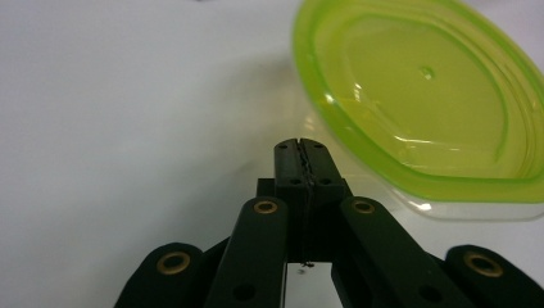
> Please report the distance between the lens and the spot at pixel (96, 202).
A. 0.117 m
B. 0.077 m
A.
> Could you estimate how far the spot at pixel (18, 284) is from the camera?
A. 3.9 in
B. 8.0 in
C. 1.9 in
A.
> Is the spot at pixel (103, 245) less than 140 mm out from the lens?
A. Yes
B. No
A.
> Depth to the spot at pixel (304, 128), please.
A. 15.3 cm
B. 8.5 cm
A.
